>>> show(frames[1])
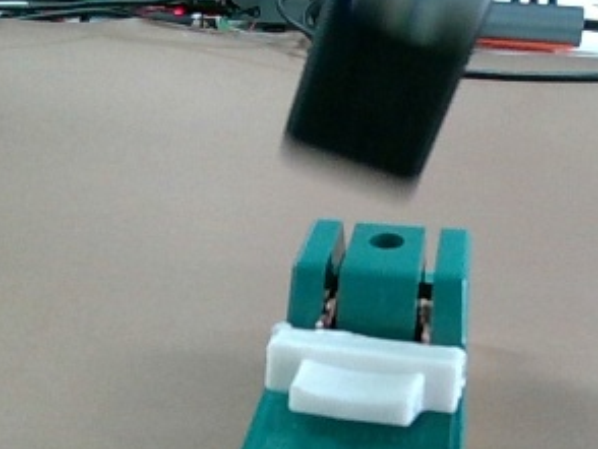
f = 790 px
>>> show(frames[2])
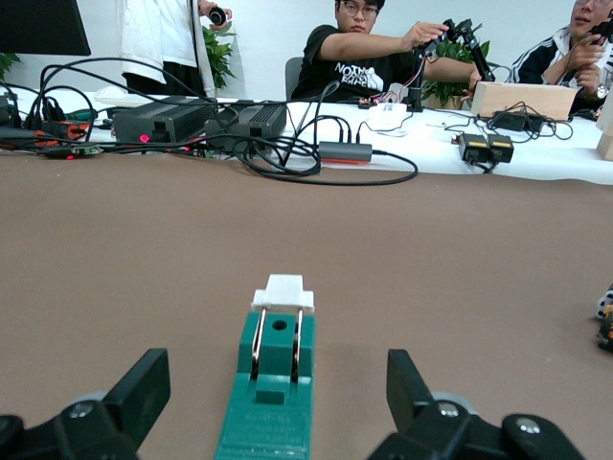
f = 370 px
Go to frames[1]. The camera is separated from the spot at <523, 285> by 26.7 centimetres.
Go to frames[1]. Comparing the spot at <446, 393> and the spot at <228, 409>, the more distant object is the spot at <228, 409>.
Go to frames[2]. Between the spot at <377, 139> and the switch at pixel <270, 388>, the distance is 72.1 centimetres.
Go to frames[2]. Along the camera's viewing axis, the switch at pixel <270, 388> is 18.9 centimetres out.
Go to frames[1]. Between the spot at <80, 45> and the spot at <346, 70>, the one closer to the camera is the spot at <346, 70>.
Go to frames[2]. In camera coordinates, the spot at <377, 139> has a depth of 82.6 centimetres.
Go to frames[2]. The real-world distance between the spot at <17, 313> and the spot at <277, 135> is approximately 54.4 centimetres.
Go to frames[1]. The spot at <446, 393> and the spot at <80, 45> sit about 50.9 centimetres from each other.
